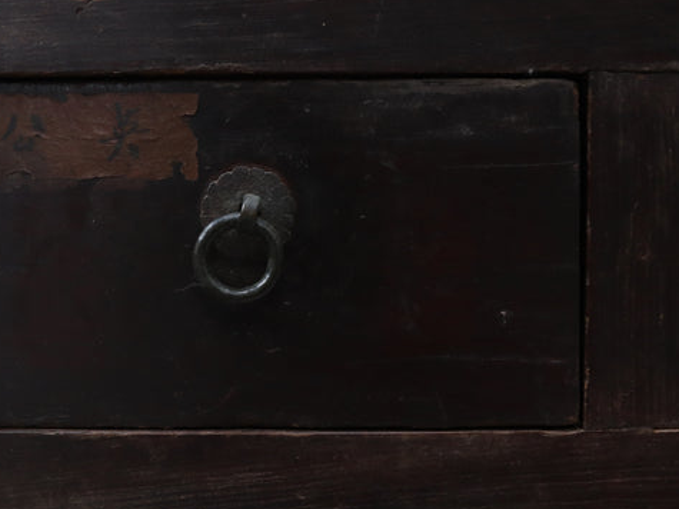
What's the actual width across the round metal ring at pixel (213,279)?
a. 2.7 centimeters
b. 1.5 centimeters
a
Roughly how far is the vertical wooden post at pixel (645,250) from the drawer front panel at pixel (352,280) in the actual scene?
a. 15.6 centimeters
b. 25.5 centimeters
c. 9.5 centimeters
c
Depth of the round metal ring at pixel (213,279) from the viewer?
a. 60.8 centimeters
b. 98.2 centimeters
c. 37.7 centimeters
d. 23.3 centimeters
c
